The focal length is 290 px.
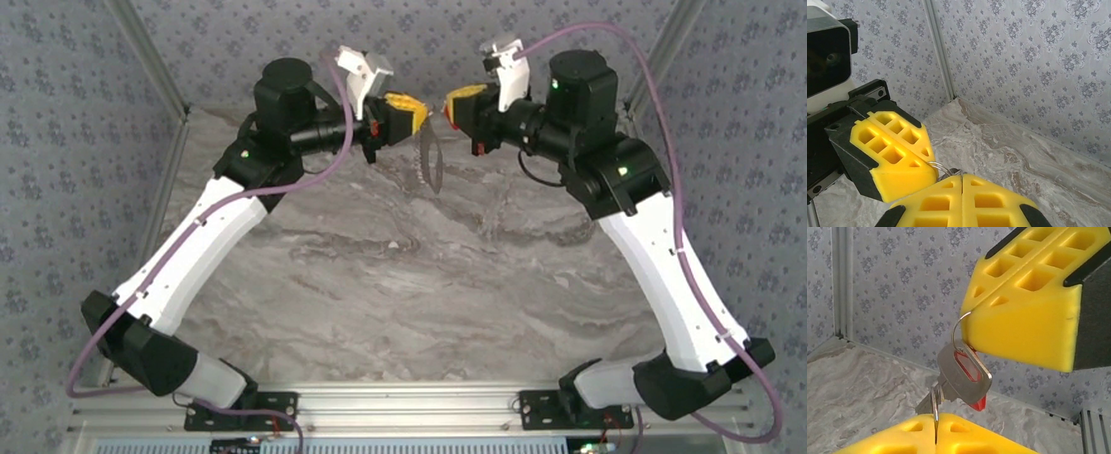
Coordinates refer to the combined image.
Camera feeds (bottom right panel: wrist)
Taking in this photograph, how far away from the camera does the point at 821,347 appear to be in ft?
2.569

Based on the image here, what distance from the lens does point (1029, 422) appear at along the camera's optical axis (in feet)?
2.337

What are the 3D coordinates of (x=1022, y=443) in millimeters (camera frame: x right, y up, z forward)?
(138, -226, 655)

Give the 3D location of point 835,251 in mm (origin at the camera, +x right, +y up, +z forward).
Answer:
(-330, 238, 720)

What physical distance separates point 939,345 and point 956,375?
2.329 ft

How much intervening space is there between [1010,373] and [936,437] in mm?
743

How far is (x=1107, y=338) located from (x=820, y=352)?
786 mm

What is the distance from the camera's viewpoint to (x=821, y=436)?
55.4 cm

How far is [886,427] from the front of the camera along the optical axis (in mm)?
605

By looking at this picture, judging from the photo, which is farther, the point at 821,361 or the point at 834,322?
the point at 834,322

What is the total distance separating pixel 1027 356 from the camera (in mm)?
106

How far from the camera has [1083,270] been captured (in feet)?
0.309

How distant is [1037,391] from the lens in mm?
805

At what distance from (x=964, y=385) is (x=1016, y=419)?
634 millimetres

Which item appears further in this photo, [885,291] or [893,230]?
[885,291]

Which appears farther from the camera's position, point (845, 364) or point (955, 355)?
point (845, 364)

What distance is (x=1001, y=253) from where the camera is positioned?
0.396ft
